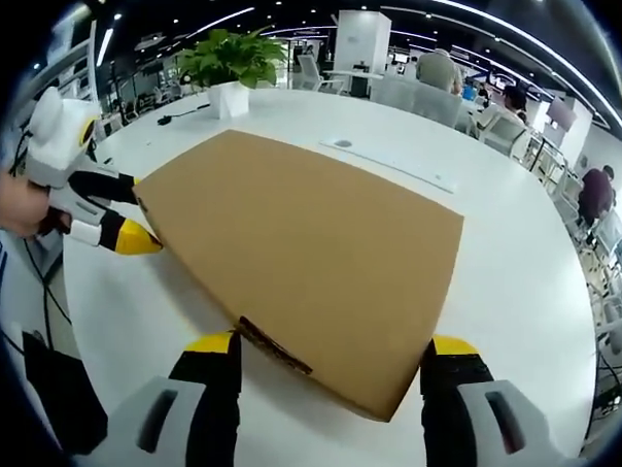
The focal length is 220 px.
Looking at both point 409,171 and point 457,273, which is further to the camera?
point 409,171

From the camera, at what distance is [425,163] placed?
1.365 feet

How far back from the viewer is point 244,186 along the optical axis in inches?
6.48

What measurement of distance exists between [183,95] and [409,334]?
557.6 centimetres

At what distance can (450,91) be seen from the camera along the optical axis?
167.6 cm

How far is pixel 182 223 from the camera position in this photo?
14.2 centimetres

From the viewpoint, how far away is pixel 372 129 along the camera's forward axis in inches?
21.25

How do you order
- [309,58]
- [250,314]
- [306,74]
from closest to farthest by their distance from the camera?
[250,314], [309,58], [306,74]

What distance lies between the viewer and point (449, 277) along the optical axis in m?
0.106

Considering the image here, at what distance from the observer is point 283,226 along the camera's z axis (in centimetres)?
13.5

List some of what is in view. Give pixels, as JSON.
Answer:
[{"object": "potted plant", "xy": [229, 60]}]

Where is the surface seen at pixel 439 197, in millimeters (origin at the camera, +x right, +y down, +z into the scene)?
(222, -64, 327)

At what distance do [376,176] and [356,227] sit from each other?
0.202ft

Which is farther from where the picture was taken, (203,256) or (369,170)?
(369,170)

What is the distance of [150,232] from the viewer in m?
0.260

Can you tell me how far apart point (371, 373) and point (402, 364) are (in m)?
0.015

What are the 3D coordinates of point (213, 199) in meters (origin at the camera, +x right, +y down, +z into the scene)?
(-0.076, -0.027, 0.157)

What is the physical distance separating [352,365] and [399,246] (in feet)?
0.240
